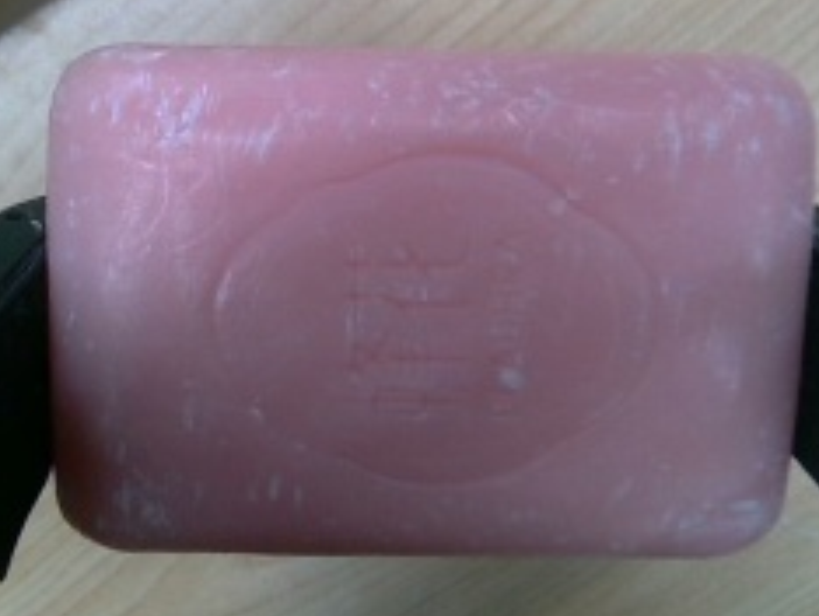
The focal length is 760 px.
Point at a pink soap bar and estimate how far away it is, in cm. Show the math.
Pixel: (428, 267)
Edges: (54, 296), (803, 309)
Span in pixels = √((803 - 54)² + (309 - 296)²) = 749 px
Actual span ≈ 7.3 cm
Depth = focal length · actual span / span in pixels = 760 · 7.3 / 749 = 7.4 cm
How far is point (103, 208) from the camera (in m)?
0.072
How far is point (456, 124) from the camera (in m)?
0.069
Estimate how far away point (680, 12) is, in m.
0.136
